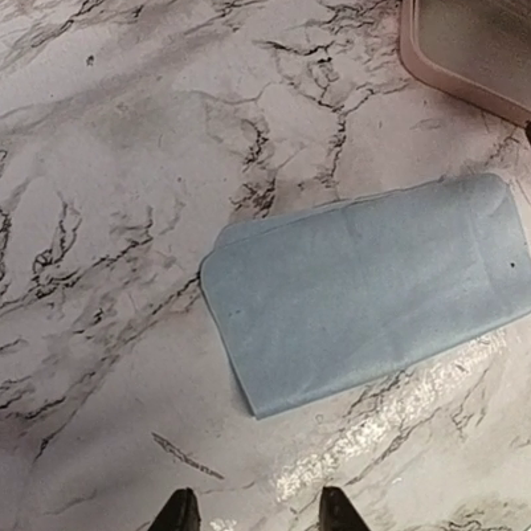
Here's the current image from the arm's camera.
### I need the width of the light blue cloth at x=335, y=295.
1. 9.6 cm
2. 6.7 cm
2. 6.7 cm

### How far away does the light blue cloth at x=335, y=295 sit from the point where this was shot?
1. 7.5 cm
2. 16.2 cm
2. 16.2 cm

